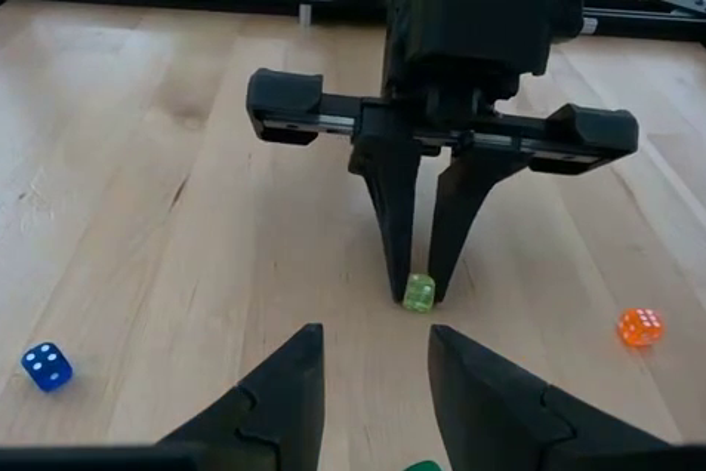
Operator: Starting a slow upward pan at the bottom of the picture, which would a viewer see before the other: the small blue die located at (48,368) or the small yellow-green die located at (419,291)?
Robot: The small blue die
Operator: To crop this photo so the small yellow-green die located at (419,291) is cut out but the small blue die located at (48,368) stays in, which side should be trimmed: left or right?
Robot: Right
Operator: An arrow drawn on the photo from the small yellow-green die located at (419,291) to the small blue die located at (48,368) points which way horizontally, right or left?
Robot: Left
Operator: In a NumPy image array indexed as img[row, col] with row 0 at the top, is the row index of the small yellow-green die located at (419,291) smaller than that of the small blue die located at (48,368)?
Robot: Yes
